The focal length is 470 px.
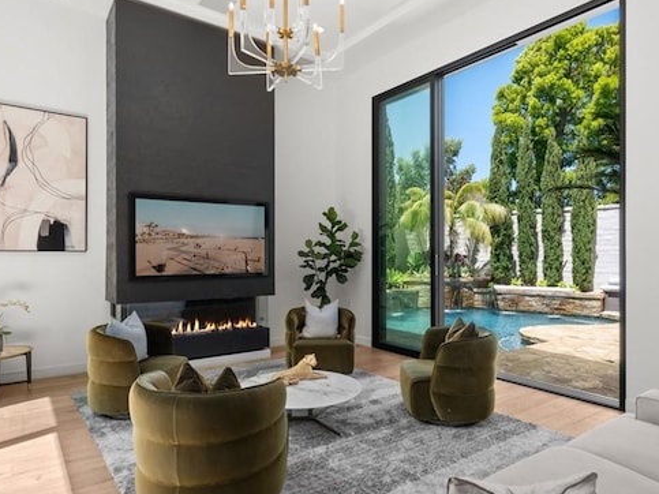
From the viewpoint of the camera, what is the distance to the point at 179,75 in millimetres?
4988

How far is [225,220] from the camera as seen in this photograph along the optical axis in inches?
208

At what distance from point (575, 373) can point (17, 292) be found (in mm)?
5406

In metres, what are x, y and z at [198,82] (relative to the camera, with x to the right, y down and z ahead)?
(-1.42, -1.77, 5.11)

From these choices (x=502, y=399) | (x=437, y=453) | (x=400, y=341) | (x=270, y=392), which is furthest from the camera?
(x=400, y=341)

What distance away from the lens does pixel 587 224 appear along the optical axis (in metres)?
4.42

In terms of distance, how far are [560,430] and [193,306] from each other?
3739 mm

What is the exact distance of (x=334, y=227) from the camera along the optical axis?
624 centimetres

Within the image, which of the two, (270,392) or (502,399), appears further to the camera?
(502,399)

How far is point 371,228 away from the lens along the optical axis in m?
6.09

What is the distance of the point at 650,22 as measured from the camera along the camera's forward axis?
11.4ft

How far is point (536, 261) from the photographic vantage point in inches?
186

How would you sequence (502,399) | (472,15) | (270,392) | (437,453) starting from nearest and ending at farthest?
(270,392) < (437,453) < (502,399) < (472,15)

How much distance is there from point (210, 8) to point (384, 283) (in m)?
3.72

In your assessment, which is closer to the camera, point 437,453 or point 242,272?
point 437,453

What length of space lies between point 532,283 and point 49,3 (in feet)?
18.4

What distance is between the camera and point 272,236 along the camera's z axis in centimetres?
557

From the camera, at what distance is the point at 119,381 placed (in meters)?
3.40

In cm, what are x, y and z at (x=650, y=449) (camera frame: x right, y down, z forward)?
(140, 88, 199)

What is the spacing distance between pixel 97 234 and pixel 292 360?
2.44 m

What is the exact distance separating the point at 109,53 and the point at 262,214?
2.26m

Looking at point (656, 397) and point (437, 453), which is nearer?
point (656, 397)

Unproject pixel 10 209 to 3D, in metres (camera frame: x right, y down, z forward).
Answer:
(-3.02, -0.35, 4.44)
